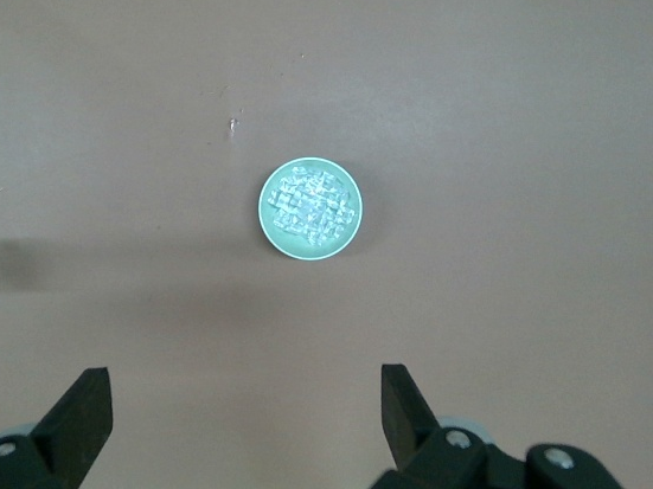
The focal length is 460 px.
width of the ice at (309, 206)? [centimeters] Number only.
10.9
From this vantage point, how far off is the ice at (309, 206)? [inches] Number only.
24.6
